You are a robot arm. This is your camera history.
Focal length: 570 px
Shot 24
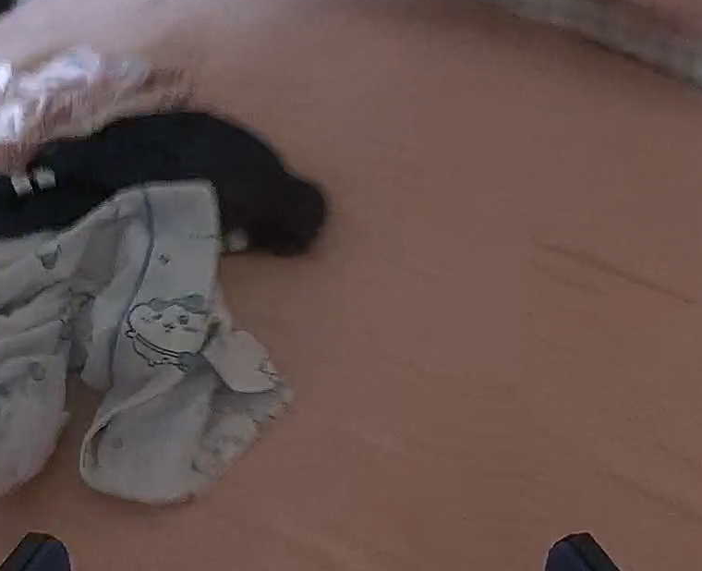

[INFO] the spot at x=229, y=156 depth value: 33.0 centimeters
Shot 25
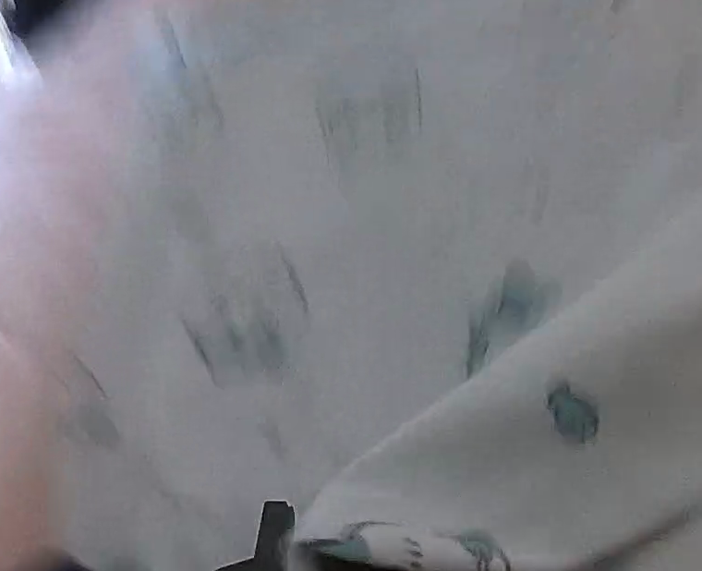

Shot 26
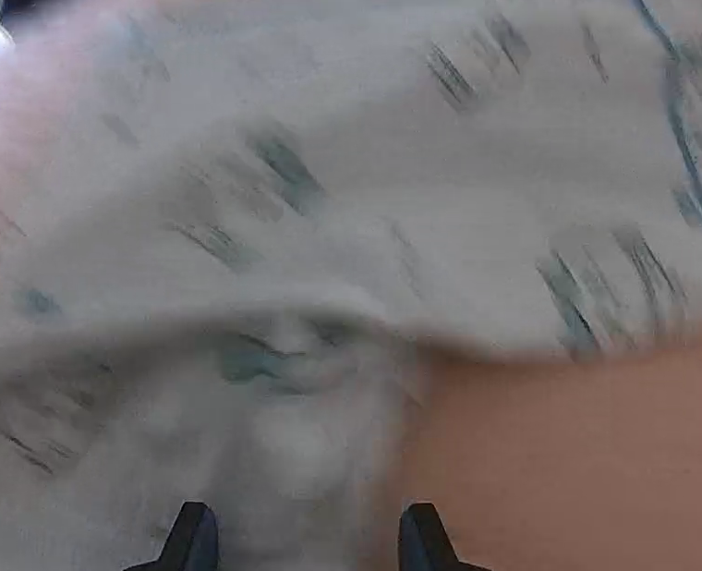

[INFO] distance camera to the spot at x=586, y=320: 15.0 centimeters
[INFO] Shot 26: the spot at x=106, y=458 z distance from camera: 14.2 centimeters
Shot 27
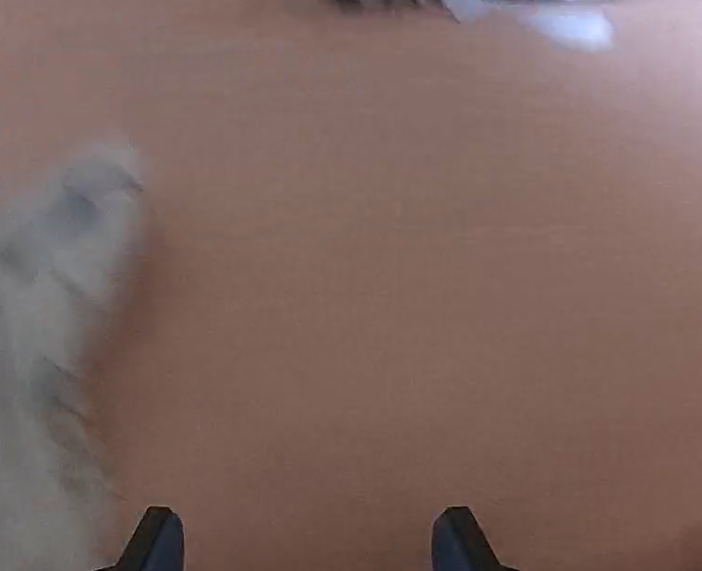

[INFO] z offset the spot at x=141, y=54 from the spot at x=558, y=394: 18.2 centimeters
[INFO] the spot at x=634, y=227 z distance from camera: 24.3 centimeters
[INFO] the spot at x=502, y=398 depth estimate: 19.6 centimeters
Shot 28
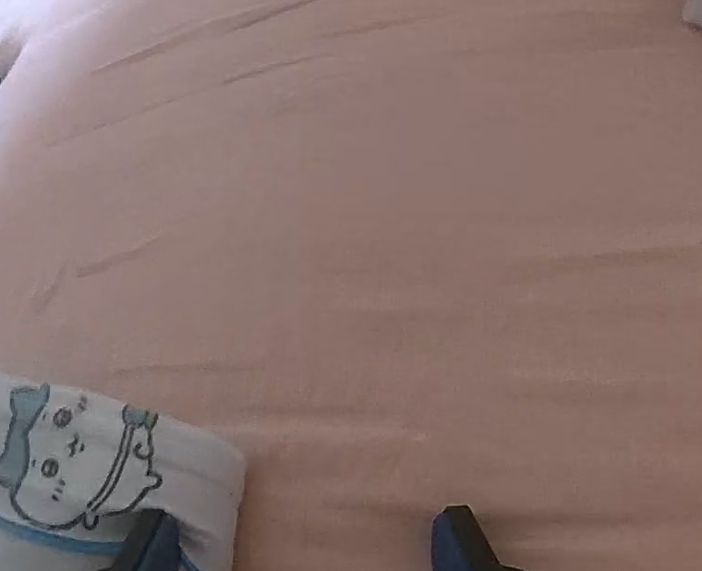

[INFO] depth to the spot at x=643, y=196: 17.5 centimeters
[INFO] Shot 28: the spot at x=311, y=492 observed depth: 15.9 centimeters
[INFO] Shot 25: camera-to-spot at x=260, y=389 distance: 18.0 centimeters
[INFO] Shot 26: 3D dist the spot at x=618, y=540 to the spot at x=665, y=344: 5.6 centimeters
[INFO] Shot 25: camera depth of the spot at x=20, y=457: 23.5 centimeters
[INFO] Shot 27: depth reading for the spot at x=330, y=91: 32.0 centimeters
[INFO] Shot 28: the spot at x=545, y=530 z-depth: 13.1 centimeters
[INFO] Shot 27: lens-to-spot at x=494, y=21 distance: 36.5 centimeters
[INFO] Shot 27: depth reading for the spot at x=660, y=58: 33.5 centimeters
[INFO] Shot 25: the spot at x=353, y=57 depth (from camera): 22.3 centimeters
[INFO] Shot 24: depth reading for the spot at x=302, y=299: 29.4 centimeters
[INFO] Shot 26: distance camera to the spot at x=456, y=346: 15.3 centimeters
